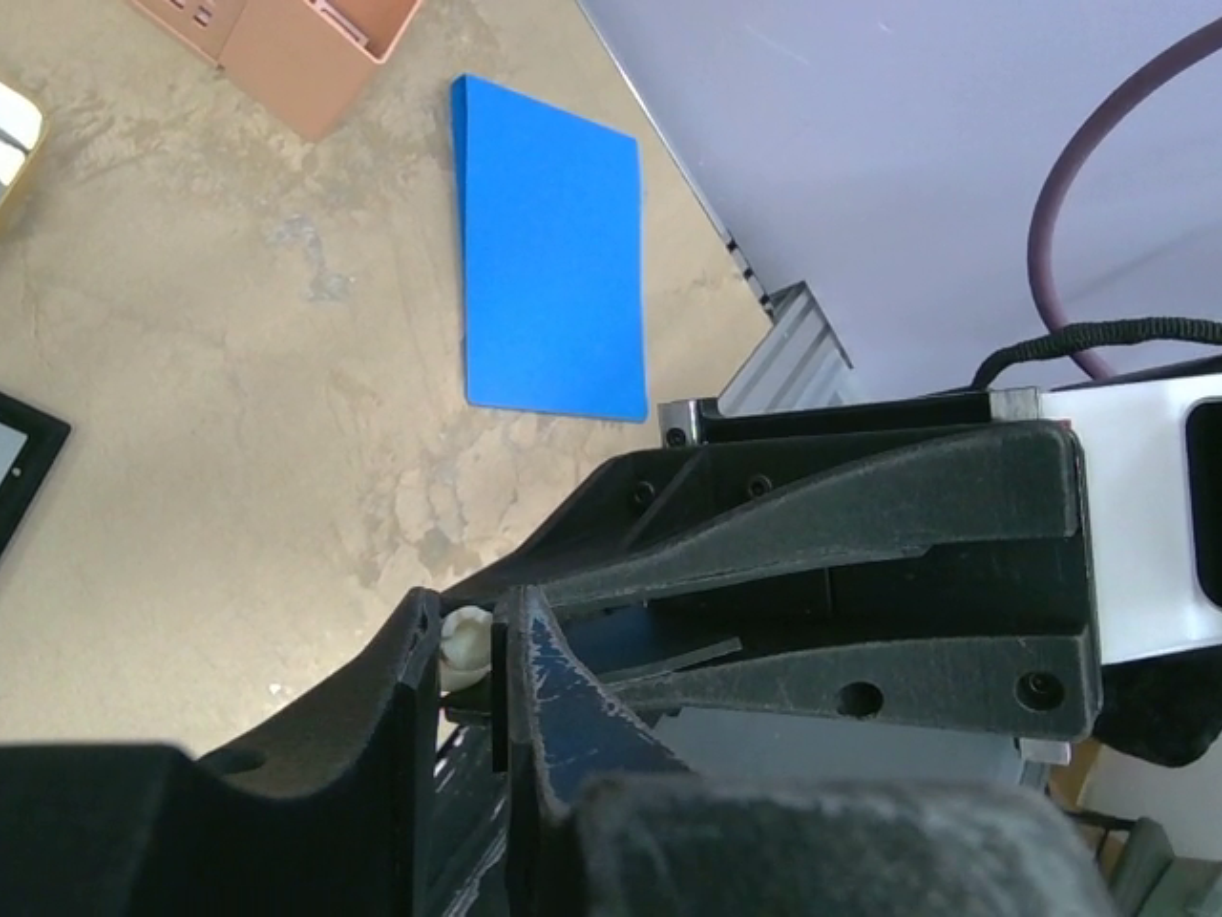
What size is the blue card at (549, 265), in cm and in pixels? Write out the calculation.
Real size ≈ 22.4 cm
Edges: (545, 103), (553, 413)
Size in the image = √((553 − 545)² + (413 − 103)²) = 310 px
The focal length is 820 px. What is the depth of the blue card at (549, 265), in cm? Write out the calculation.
Depth = focal length × real size / size in the image = 820 × 22.4 / 310 = 59.3 cm
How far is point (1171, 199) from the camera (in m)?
0.550
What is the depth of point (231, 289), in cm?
44.8
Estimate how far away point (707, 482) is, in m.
0.192
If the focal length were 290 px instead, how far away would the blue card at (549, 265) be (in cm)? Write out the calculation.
Depth = focal length × real size / size in the image = 290 × 22.4 / 310 = 21.0 cm
